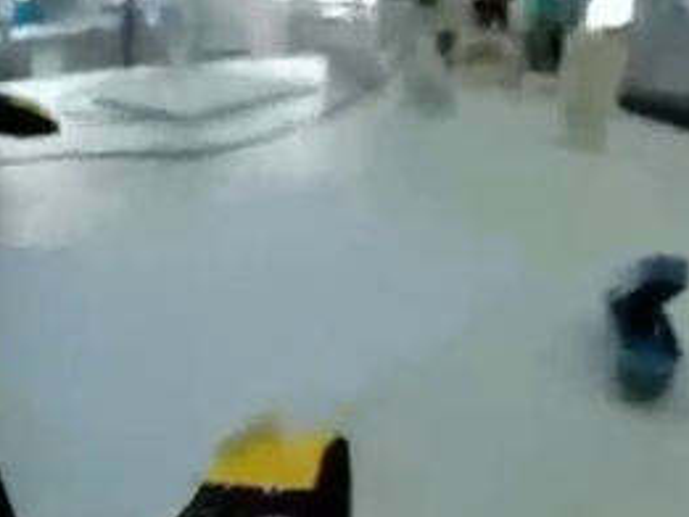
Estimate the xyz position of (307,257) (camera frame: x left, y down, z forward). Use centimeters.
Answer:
(2.1, -0.1, 32.4)

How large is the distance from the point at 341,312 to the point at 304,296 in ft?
0.08

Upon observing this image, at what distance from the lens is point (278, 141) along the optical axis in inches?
21.66

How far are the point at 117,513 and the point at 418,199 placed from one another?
1.032ft

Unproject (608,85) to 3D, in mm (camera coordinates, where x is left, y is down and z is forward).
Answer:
(-291, -196, 559)

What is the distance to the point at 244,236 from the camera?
34.9 cm

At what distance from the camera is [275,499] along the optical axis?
9.8 centimetres

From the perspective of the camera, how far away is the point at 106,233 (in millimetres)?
344

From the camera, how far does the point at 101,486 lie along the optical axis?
16.8 centimetres

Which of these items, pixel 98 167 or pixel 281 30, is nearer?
pixel 98 167

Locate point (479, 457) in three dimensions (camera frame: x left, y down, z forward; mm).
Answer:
(-42, 70, 183)

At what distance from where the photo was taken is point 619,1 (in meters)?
4.44

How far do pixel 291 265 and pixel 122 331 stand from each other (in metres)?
0.10

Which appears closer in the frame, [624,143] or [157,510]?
[157,510]

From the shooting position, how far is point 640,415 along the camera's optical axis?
0.19 meters

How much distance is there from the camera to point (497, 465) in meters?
0.18

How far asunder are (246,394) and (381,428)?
2.15 inches

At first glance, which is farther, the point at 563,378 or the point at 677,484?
the point at 563,378

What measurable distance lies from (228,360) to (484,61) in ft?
3.10

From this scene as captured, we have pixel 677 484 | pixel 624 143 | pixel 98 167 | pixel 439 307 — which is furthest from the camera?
pixel 624 143

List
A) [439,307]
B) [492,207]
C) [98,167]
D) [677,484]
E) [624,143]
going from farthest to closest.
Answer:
[624,143], [98,167], [492,207], [439,307], [677,484]

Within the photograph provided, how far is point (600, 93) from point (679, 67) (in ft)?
3.52

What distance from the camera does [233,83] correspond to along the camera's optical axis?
33.98 inches
